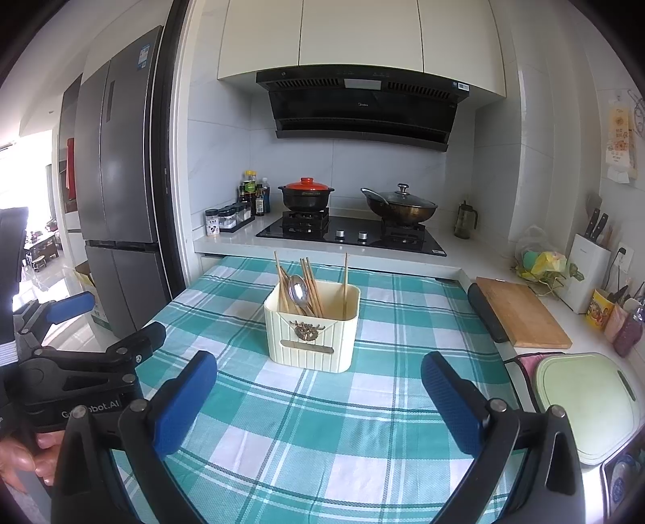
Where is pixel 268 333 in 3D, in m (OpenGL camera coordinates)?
(-0.089, -0.099, -0.438)

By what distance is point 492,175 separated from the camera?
86.6 centimetres

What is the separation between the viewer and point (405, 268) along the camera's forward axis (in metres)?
0.811

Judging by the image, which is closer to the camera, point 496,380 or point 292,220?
point 496,380

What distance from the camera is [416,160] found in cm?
114.3

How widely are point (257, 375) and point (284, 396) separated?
2.78 inches

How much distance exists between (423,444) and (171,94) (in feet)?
3.974

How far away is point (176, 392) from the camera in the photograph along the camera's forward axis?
79 mm

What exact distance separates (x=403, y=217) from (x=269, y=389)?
805mm

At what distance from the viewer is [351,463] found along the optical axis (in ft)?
0.925

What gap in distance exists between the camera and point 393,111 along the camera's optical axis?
0.919 meters

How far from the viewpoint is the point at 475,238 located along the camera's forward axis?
1.059 m

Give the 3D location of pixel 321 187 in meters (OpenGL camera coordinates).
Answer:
(0.016, 0.405, -1.045)

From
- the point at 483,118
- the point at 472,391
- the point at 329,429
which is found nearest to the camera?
the point at 472,391

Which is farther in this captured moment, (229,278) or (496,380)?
(229,278)

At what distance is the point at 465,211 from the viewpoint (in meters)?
1.078

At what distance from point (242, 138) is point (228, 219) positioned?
53.5cm

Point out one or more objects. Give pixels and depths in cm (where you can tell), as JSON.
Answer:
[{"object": "wooden cutting board", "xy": [521, 312], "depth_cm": 47.9}, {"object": "red-lidded pot", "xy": [306, 196], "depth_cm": 101.1}, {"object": "lidded wok", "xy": [399, 205], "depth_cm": 89.0}, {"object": "cream ribbed utensil holder", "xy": [311, 337], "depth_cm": 41.2}, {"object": "pale green board", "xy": [589, 403]}, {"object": "gas hob", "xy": [354, 233], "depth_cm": 103.5}]
